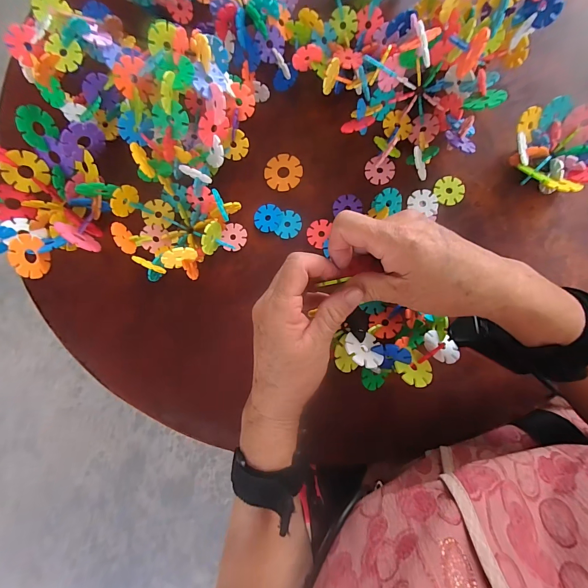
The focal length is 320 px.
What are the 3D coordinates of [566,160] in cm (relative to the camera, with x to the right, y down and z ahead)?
(26.3, -12.9, 30.6)

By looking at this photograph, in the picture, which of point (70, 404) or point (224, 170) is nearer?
point (224, 170)

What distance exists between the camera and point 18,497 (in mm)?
889

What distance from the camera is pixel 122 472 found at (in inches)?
34.73

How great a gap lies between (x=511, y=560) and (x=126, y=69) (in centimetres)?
42.6

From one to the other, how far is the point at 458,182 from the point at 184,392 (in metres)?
0.37

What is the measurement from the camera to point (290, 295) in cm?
21.5

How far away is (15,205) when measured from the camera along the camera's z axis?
362mm

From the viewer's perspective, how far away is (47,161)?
353 millimetres

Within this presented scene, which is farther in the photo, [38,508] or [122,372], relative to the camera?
[38,508]

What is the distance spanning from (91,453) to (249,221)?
92.7cm

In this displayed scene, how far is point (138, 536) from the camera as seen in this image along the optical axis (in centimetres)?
86.1

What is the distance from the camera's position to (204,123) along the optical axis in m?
0.29

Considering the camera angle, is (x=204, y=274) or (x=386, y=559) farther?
(x=204, y=274)

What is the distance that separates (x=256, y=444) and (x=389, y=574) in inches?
4.22

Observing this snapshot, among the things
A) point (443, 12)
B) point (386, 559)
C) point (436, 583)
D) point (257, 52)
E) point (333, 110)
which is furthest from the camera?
point (333, 110)

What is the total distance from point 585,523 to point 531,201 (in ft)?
0.96

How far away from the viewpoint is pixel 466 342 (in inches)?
10.59

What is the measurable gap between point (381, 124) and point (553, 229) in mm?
208

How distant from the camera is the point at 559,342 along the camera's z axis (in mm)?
202

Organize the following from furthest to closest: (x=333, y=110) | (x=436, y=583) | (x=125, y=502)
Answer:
(x=125, y=502) → (x=333, y=110) → (x=436, y=583)

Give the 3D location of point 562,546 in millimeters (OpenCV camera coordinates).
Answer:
(138, 129, 162)

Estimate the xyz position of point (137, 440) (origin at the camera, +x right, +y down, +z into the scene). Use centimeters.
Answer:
(-44.0, 41.3, 89.1)
